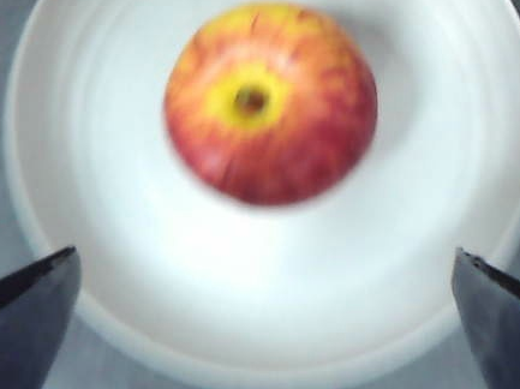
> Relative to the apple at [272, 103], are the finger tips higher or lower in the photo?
lower
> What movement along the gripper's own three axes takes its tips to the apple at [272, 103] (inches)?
left: 0.1, up: 1.1 and forward: 1.7
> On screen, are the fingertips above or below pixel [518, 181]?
below
